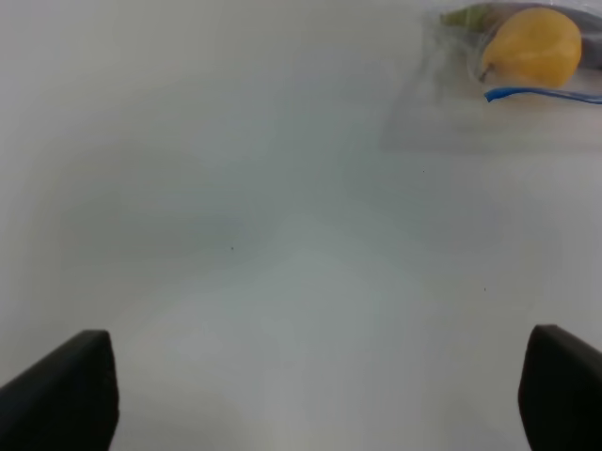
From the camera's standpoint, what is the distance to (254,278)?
423 millimetres

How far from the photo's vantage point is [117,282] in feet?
1.348

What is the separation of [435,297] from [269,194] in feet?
0.510

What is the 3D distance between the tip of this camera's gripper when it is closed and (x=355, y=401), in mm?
264

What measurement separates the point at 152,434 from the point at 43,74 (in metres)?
0.349

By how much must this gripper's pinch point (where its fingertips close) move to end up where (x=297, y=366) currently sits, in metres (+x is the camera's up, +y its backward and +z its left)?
(-0.063, -0.261, 0.009)

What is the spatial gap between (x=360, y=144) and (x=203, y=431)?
11.03 inches

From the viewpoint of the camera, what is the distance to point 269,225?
451mm

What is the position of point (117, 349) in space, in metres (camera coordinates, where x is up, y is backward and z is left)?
(-0.080, -0.381, 0.125)

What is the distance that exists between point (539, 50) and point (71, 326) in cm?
43.3

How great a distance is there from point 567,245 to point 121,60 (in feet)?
1.410

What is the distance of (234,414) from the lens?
362mm

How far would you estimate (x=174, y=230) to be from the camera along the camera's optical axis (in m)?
0.441

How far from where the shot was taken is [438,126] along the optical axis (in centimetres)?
53.5

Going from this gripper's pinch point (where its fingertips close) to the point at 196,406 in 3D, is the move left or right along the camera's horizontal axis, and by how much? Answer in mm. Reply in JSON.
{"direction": "left", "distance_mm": 73}

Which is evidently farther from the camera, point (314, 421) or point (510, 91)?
point (510, 91)

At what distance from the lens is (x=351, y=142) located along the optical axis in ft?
1.684

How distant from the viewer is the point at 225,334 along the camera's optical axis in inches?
15.51

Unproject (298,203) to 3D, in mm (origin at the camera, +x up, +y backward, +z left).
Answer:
(21, -467, 6)

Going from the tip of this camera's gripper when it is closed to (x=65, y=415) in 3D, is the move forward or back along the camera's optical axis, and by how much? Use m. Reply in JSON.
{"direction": "back", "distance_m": 0.023}

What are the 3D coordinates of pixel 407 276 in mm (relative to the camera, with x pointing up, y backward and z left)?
(-36, -434, -77)

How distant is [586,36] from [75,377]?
0.562 m

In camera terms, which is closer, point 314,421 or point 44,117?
point 314,421

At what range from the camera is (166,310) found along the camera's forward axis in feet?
1.315
